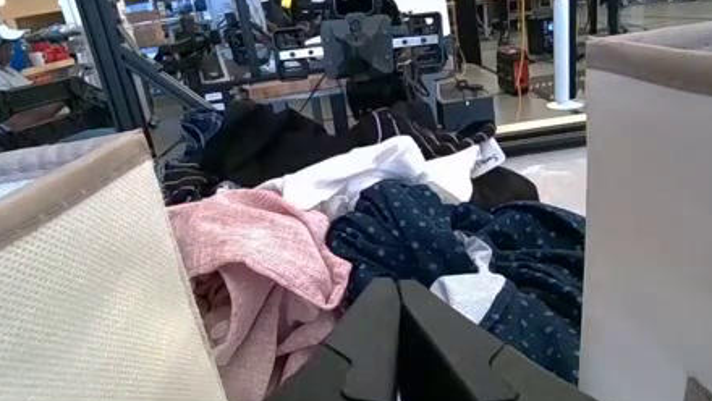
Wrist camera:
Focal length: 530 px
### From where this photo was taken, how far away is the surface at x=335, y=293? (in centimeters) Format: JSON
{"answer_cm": 31}

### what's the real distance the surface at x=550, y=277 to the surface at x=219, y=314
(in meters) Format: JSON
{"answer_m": 0.21}

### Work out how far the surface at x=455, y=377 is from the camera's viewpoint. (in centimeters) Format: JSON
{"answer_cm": 7}

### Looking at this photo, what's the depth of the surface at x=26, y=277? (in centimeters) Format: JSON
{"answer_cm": 12}

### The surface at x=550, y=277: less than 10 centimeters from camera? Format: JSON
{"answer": false}

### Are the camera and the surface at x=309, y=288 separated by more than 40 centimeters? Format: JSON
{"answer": false}

